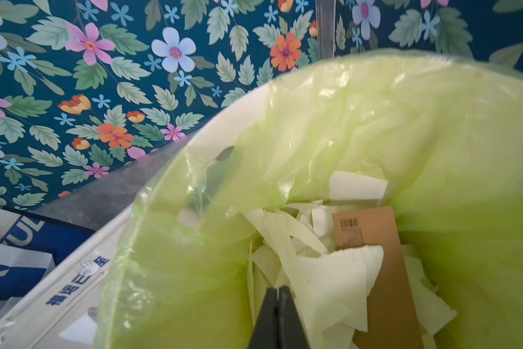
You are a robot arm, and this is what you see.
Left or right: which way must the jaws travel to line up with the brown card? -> right
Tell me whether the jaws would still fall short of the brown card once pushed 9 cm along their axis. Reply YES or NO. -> NO
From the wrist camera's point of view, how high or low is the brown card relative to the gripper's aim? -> 14.1 cm down
